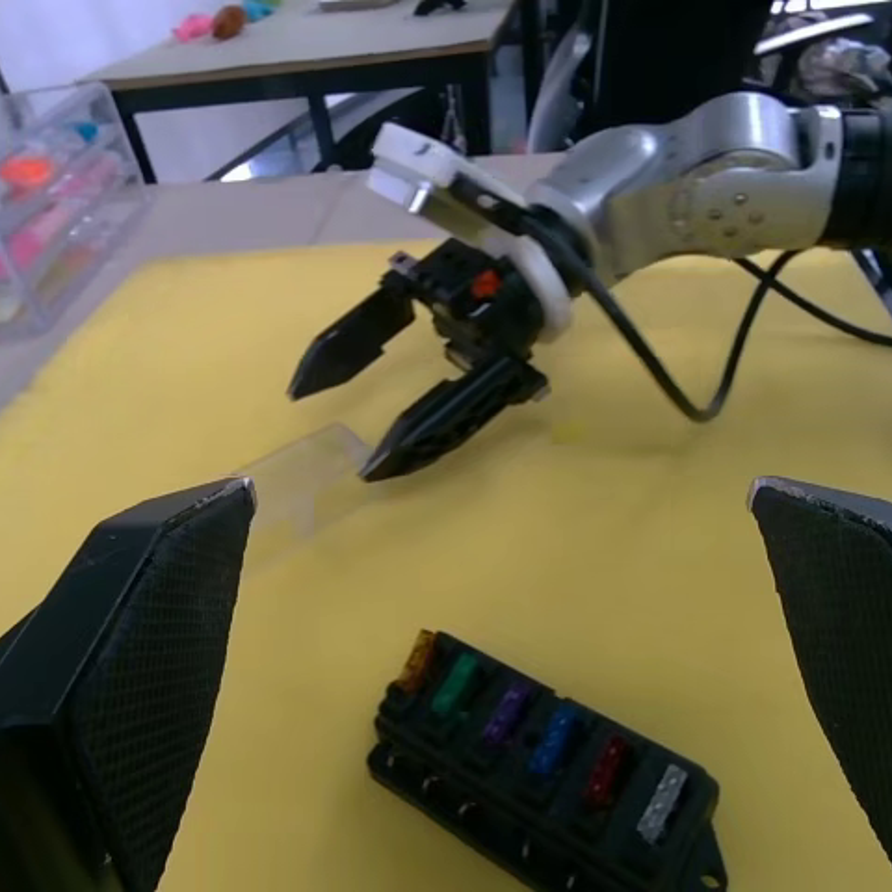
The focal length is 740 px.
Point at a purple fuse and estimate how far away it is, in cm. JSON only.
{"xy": [500, 723], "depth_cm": 19.7}
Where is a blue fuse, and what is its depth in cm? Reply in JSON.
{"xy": [547, 757], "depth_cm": 18.8}
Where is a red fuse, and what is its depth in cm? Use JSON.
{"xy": [601, 788], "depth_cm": 18.0}
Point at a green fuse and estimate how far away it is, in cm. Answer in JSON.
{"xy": [459, 677], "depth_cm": 20.8}
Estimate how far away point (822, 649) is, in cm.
8.4
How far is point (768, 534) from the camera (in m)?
0.10
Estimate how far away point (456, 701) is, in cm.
20.3
